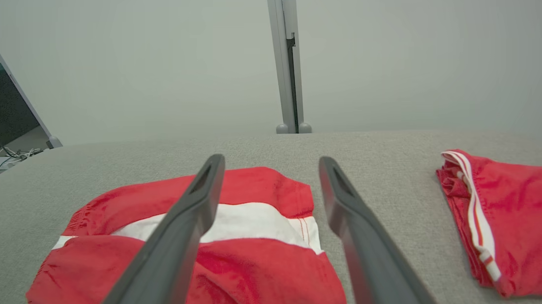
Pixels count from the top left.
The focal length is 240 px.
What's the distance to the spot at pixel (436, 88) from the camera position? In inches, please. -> It's 24 inches away.
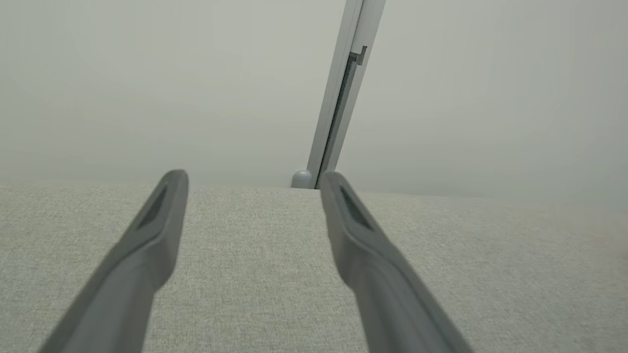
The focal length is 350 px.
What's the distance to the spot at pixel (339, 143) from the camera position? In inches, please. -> It's 29 inches away.
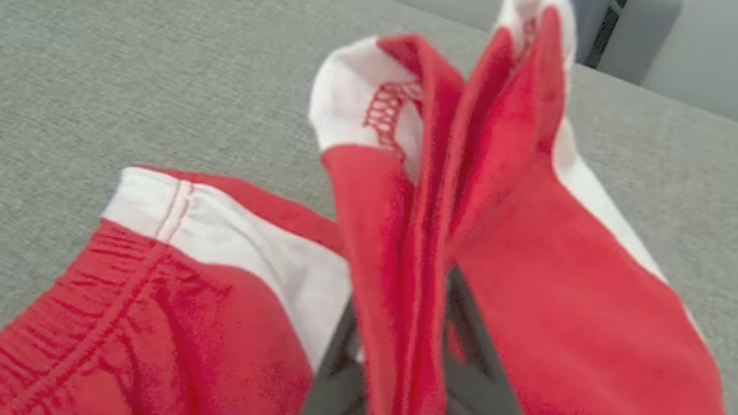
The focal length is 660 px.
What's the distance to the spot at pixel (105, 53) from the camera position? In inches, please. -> It's 10 inches away.
